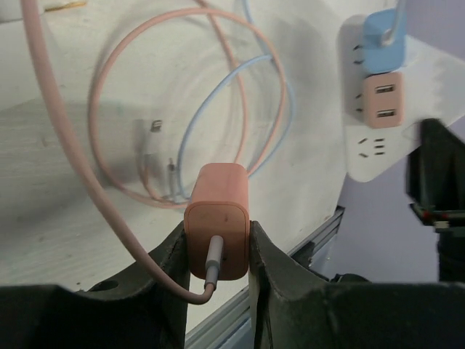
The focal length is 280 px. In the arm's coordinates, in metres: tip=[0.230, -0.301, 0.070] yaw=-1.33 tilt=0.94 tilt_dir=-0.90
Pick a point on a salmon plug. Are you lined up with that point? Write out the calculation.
Salmon plug: at (218, 190)
Going straight down, the gripper lands at: (145, 184)
Gap right in the picture ~ -0.012 m (measured in the arm's xy plane; from this camera angle, the point appears right of the landing spot)
Gap up in the picture ~ 0.030 m (measured in the arm's xy plane; from this camera angle, the point appears below the landing spot)
Picture right, in the arm's axes = (cos(yaw), sin(yaw)) = (cos(-1.33), sin(-1.33)) = (0.238, -0.971)
Picture up, in the arm's axes = (-sin(yaw), cos(yaw)) = (0.971, 0.238)
Move = gap right * picture right + gap up * picture up = -0.012 * (0.238, -0.971) + 0.030 * (0.971, 0.238) = (0.026, 0.019) m
Target = tip + move = (0.230, -0.301) + (0.026, 0.019) = (0.256, -0.282) m
Length of the move = sqrt(0.026**2 + 0.019**2) = 0.032 m
Lined up (within 0.02 m)? 0.032 >= 0.02, so no
